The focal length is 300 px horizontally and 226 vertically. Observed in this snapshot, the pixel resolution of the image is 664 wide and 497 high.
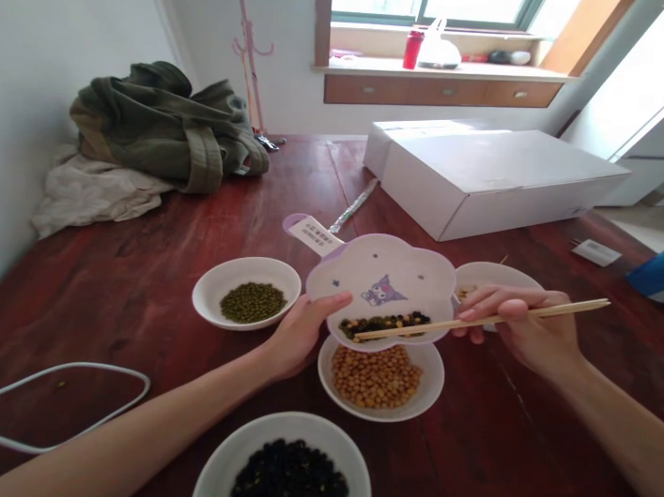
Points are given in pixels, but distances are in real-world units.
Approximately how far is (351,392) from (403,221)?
373 mm

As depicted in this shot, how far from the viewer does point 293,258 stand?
45.4 centimetres

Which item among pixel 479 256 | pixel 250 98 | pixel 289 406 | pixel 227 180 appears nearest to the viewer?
pixel 289 406

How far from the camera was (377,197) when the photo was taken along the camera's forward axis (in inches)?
23.60

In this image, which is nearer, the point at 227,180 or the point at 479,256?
the point at 479,256

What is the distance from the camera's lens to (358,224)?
52.7cm

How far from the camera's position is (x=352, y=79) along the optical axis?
1.571 meters

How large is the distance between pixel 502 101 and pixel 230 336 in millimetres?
2336

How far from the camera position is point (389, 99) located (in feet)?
5.379

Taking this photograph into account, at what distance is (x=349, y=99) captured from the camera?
1644 mm

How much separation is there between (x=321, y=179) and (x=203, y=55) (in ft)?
4.005

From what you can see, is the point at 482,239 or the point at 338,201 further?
the point at 338,201

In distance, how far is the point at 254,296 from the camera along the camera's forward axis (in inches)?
14.92

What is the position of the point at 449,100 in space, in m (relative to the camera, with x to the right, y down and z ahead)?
(0.709, -1.180, 1.761)

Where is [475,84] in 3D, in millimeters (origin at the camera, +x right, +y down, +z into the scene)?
(831, -1261, 1689)

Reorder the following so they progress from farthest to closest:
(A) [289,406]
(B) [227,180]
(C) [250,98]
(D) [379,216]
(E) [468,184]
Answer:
1. (C) [250,98]
2. (B) [227,180]
3. (D) [379,216]
4. (E) [468,184]
5. (A) [289,406]

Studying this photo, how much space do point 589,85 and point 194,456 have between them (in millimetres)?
2780

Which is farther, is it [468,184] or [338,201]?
[338,201]

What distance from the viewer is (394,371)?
310 millimetres

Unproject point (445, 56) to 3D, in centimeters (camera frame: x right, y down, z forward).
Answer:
(63.1, -141.2, 162.0)

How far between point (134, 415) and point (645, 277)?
660mm

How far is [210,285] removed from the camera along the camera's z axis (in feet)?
1.164

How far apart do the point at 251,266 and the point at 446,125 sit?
58.2 centimetres
